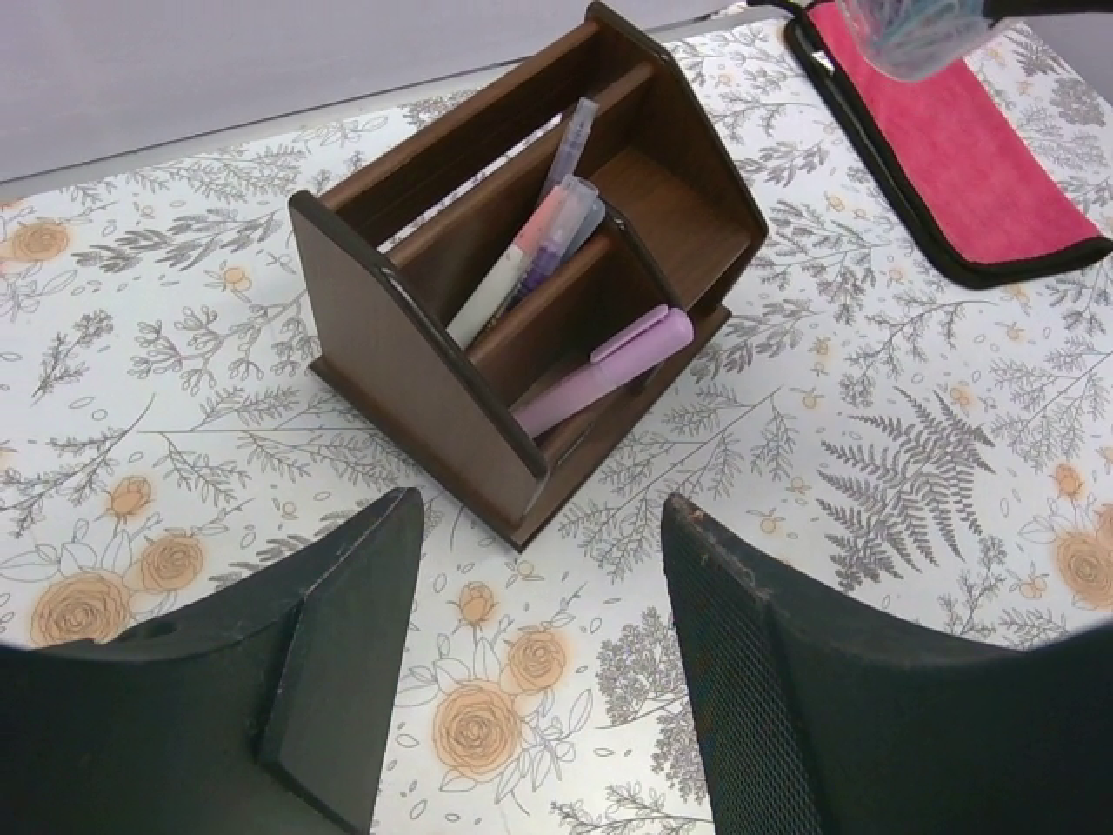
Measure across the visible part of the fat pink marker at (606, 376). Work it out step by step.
Real size ≈ 1.9 cm
Endpoints: (592, 353), (614, 389)
Apparent size = √((614 − 592)² + (389 − 353)²) = 42 px
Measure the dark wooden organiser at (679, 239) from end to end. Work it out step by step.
Real size ≈ 22.3 cm
Endpoints: (369, 417), (679, 69)
Apparent size = √((679 − 369)² + (417 − 69)²) = 466 px
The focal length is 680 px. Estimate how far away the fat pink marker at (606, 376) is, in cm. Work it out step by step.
Distance from the camera = focal length × real size ÷ apparent size = 680 × 1.9 ÷ 42 = 30.8 cm
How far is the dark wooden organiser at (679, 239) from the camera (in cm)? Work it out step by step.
Distance from the camera = focal length × real size ÷ apparent size = 680 × 22.3 ÷ 466 = 32.5 cm
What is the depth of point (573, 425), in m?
0.314
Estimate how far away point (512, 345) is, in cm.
27.9
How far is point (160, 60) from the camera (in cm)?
39.1
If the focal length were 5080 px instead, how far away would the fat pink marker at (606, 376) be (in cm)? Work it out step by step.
Distance from the camera = focal length × real size ÷ apparent size = 5080 × 1.9 ÷ 42 = 229.8 cm
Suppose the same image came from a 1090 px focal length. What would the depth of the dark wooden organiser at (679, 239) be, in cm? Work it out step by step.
Distance from the camera = focal length × real size ÷ apparent size = 1090 × 22.3 ÷ 466 = 52.2 cm
